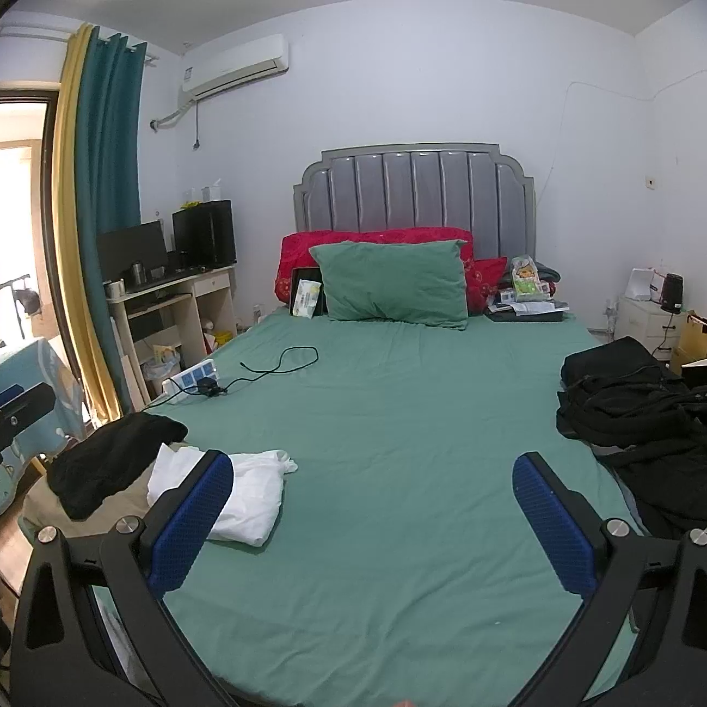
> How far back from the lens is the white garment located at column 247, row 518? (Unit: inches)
It's roughly 17.1 in from the lens.
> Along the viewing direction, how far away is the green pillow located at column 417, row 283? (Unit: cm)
Somewhere near 131.9 cm.
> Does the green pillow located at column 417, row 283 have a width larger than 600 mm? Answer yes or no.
No.
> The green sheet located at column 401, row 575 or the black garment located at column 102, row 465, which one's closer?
The green sheet, by the look of it.
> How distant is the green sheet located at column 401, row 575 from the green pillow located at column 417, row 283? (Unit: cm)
Straight line: 111.9 cm.
